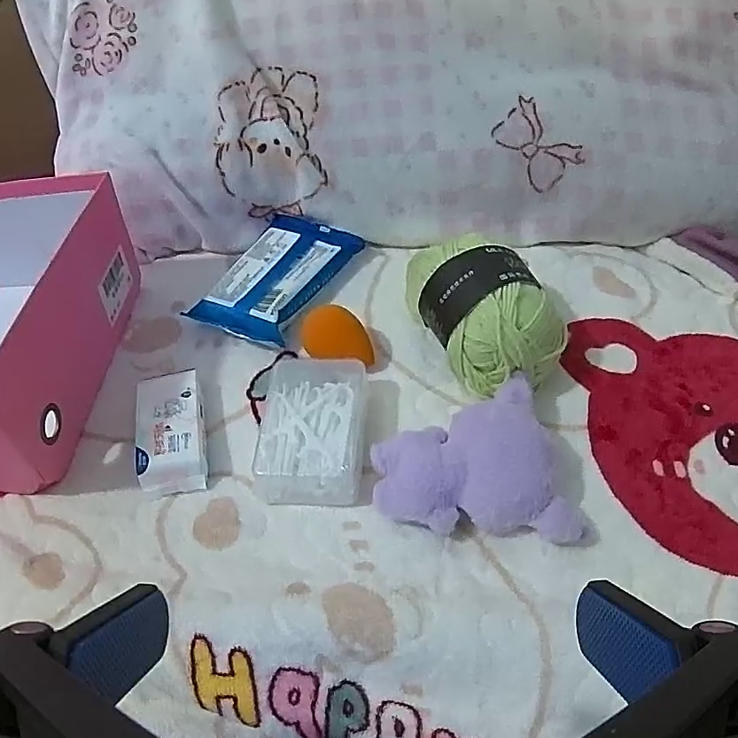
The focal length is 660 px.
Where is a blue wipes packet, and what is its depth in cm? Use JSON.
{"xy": [298, 257], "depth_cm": 48.1}
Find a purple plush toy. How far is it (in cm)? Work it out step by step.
Position in the image: (490, 469)
Edges: (394, 519), (553, 455)
Size in the image = sqrt((553 - 394)^2 + (519 - 455)^2) = 171 px
Physical size ≈ 9.5 cm
Distance = focal length * physical size / size in the image = 660 * 9.5 / 171 = 36.7 cm
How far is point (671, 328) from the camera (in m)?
0.456
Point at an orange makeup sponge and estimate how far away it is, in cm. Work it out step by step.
Position in the image: (332, 333)
Edges: (301, 326), (370, 339)
Size in the image = sqrt((370 - 301)^2 + (339 - 326)^2) = 70 px
Physical size ≈ 4.7 cm
Distance = focal length * physical size / size in the image = 660 * 4.7 / 70 = 44.3 cm
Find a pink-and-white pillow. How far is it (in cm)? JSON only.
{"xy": [421, 36], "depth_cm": 44.2}
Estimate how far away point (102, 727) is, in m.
0.065
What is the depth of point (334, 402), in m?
0.401
